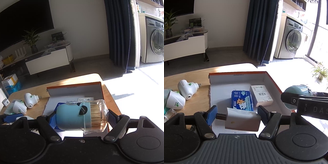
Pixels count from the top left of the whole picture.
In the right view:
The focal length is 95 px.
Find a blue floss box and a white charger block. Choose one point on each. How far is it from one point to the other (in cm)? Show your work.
Blue floss box: at (242, 99), depth ≈ 26.6 cm
White charger block: at (242, 122), depth ≈ 11.7 cm
Gap across the image ≈ 1.2 cm
Depth gap = 26.6 − 11.7 = 14.9 cm
Straight-line distance = √(gap across the image² + depth gap²) = √(1.2² + 14.9²) = 14.9 cm
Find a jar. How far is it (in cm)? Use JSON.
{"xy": [295, 88], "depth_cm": 13.6}
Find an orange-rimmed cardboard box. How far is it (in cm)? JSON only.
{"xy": [237, 78], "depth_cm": 36.0}
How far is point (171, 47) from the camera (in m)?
0.829
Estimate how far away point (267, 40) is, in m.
1.080
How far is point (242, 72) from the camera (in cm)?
35.3
